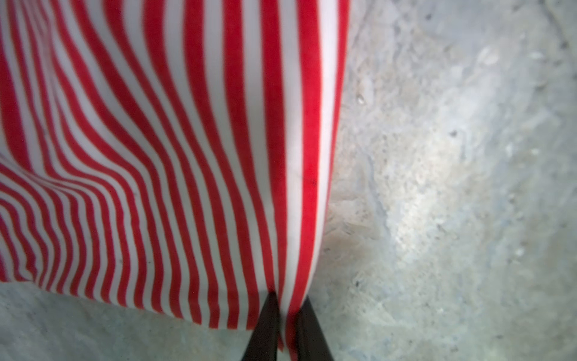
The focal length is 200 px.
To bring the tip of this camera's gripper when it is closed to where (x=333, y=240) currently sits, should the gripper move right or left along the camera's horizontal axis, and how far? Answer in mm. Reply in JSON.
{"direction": "right", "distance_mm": 20}

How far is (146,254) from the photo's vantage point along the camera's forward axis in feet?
0.360

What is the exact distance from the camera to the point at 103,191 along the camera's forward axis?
0.326ft

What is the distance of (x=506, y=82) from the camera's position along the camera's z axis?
5.7 cm

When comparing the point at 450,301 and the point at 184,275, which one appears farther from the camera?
the point at 184,275

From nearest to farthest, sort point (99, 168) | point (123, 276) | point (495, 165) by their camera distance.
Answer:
point (495, 165), point (99, 168), point (123, 276)

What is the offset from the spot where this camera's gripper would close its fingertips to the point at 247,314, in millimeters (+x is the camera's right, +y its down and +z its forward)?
(-20, 13, 8)

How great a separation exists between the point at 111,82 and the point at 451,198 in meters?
0.127

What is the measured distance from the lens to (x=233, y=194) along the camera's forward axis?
0.085m

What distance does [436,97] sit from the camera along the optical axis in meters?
0.062

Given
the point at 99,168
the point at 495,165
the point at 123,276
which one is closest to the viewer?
the point at 495,165

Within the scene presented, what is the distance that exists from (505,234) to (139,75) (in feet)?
0.450

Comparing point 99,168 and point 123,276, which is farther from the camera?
point 123,276

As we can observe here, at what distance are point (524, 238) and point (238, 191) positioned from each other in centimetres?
10.2

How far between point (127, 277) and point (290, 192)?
4.43 inches

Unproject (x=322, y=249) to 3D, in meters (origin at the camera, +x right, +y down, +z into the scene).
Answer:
(0.016, 0.027, 0.087)

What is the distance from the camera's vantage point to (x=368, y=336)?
3.70 inches

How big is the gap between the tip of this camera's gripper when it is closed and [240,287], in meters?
0.023

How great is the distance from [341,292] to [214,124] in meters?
0.085

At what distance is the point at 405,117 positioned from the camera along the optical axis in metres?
0.065

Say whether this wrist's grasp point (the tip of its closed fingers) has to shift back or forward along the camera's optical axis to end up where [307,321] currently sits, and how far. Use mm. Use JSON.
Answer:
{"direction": "back", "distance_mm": 23}

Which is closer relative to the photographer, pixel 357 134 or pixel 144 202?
pixel 357 134

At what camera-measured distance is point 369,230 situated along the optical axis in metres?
0.079

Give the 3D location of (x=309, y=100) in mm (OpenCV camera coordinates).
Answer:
(8, -25, 66)

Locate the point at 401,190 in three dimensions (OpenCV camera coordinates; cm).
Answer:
(4.1, 0.2, 7.2)

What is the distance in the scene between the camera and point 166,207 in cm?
9.6

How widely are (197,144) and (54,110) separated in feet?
0.206
